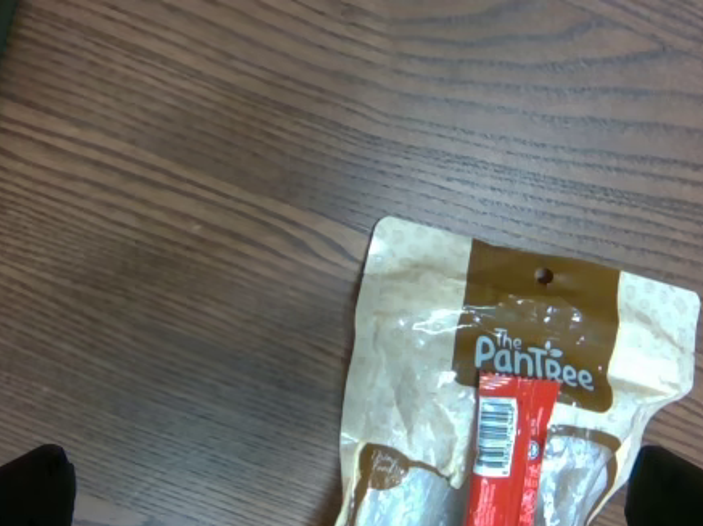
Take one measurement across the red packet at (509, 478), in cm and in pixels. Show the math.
Physical size ~ 2.7 cm
Opposite edges: (473, 475), (537, 482)
Size in pixels = sqrt((537 - 473)**2 + (482 - 475)**2) = 64 px
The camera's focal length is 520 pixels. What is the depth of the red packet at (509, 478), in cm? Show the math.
Distance from the camera = focal length * physical size / size in pixels = 520 * 2.7 / 64 = 21.9 cm
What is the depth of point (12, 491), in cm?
7.7
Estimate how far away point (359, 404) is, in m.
0.233
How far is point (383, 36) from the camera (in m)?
0.222
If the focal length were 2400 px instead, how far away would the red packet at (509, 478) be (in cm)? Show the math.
Distance from the camera = focal length * physical size / size in pixels = 2400 * 2.7 / 64 = 101.2 cm
